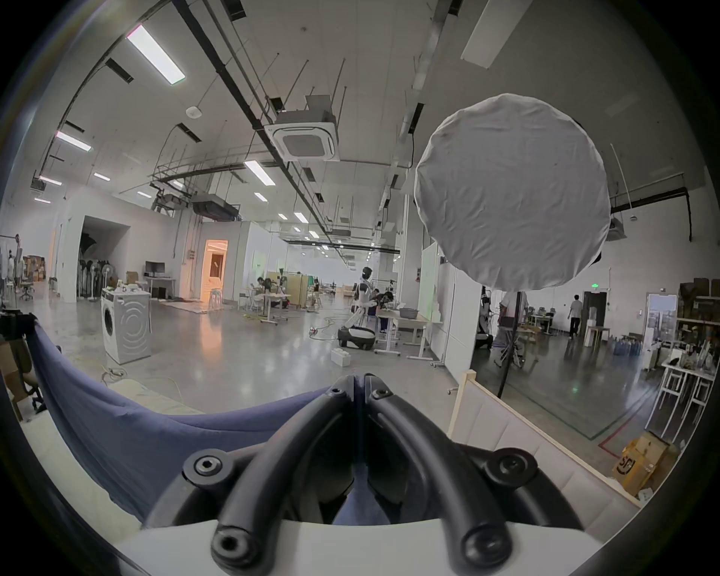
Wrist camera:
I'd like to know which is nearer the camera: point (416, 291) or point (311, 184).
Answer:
Looking at point (416, 291) and point (311, 184), the camera sits closer to point (416, 291).
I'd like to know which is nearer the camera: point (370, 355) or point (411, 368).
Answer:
Looking at point (370, 355) and point (411, 368), the camera sits closer to point (411, 368).
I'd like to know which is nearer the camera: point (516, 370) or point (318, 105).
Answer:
Looking at point (516, 370) and point (318, 105), the camera sits closer to point (516, 370).
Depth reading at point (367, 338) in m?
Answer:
In this image, the depth of point (367, 338) is roughly 3.83 m.
